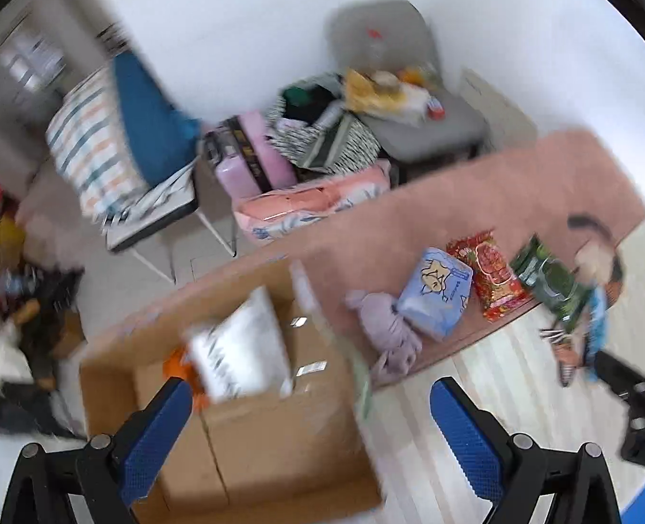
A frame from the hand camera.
closer to camera (the white pouch at (x=242, y=351) vs the grey chair at (x=435, y=135)) ... white pouch
distance from camera to the light blue pack at (x=438, y=298) (metres) ... 0.31
closest between the green pack at (x=551, y=283) and the cardboard box at (x=260, y=508) ... cardboard box
the red pack at (x=491, y=275) z-depth (metres) ... 0.31
